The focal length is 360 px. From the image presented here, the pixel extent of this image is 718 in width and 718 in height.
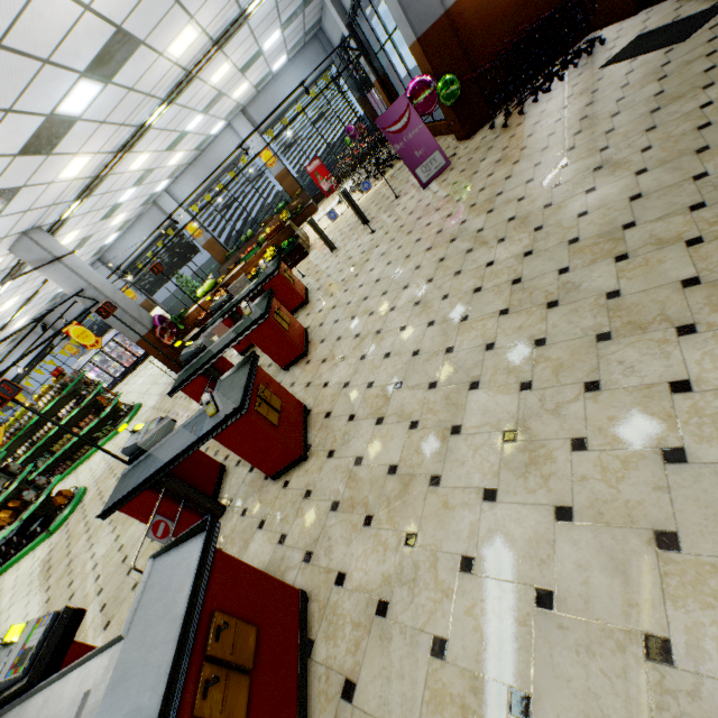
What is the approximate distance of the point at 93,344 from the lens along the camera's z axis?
8.63 m

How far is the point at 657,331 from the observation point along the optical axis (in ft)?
7.68

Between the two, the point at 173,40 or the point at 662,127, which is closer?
the point at 662,127

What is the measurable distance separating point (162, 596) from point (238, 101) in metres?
17.1

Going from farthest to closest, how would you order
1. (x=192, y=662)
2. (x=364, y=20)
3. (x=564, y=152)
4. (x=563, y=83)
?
(x=364, y=20), (x=563, y=83), (x=564, y=152), (x=192, y=662)

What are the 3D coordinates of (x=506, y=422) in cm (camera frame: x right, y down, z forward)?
(107, 46, 261)

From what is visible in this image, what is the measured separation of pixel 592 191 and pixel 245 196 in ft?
56.1

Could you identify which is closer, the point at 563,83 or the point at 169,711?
the point at 169,711

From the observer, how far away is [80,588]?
536cm

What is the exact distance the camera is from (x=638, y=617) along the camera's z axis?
1.54 m

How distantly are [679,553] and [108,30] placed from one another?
8366 millimetres

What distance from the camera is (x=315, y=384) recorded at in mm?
4945

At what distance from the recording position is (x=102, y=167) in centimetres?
912

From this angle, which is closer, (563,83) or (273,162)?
(563,83)

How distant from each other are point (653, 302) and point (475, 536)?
6.64ft

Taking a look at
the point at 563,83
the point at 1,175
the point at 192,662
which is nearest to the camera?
the point at 192,662

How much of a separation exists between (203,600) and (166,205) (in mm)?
19484

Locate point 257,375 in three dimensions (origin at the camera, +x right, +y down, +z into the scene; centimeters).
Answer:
(-114, 18, 402)

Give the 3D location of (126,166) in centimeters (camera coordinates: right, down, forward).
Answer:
(-674, -557, 1039)

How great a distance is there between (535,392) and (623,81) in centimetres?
558

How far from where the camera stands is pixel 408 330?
4.33m

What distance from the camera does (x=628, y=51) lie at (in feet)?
19.0

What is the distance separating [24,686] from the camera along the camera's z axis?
232 centimetres
